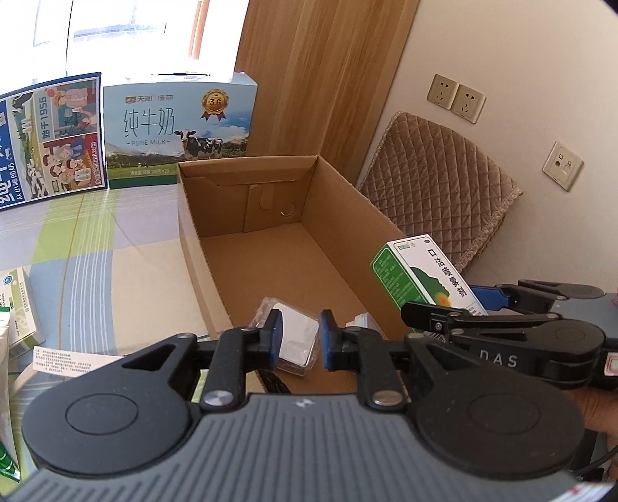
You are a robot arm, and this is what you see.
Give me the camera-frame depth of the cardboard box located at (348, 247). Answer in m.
0.401
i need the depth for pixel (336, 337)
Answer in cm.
10.3
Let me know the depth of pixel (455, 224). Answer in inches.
24.9
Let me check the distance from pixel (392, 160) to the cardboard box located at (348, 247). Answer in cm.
48.0
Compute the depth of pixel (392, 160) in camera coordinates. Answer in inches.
30.2
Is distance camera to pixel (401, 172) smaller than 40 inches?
Yep
